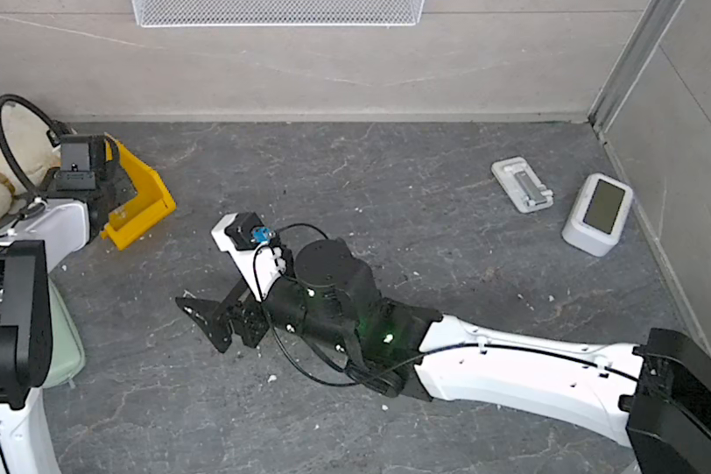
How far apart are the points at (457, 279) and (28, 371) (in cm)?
69.6
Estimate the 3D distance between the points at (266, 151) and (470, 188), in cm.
37.3
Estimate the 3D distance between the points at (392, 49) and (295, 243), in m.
0.391
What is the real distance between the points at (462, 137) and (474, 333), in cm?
70.4
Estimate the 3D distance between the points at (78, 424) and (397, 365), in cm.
49.9
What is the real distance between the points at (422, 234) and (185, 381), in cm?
45.5
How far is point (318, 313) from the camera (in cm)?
61.3
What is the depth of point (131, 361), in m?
0.925
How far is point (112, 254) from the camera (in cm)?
103.9
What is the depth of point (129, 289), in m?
1.001
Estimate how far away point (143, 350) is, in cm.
93.7
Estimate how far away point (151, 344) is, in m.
0.942
